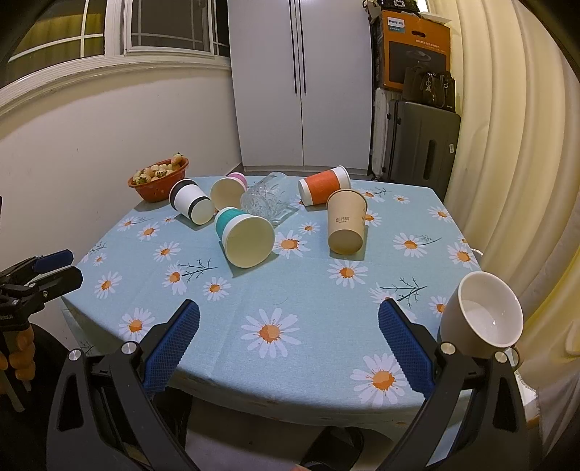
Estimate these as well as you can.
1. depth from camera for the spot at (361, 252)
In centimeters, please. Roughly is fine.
33 cm.
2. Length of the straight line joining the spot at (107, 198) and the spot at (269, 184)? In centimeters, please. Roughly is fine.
71 cm.
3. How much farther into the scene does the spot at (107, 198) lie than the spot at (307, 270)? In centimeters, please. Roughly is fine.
32 cm.
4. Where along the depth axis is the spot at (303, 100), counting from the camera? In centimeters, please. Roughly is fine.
136 cm.
